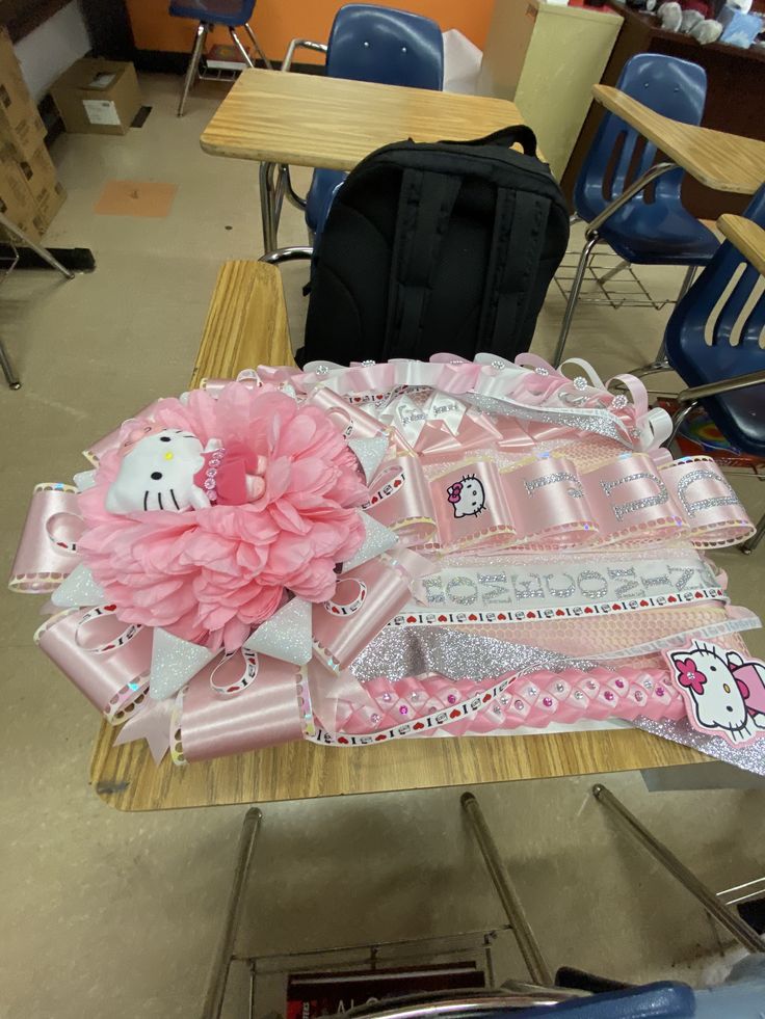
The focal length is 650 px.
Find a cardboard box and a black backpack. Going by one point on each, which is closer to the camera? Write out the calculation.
Cardboard box: at (98, 97), depth ≈ 236.3 cm
Black backpack: at (437, 252), depth ≈ 70.9 cm
Compare the depths: 70.9 < 236.3
Closer to the camera: black backpack
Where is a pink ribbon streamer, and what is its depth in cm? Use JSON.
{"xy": [242, 712], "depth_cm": 46.0}
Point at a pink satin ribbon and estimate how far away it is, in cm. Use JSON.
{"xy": [574, 503], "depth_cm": 57.7}
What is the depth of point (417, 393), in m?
0.685
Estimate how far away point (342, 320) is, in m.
0.818
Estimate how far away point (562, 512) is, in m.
0.572
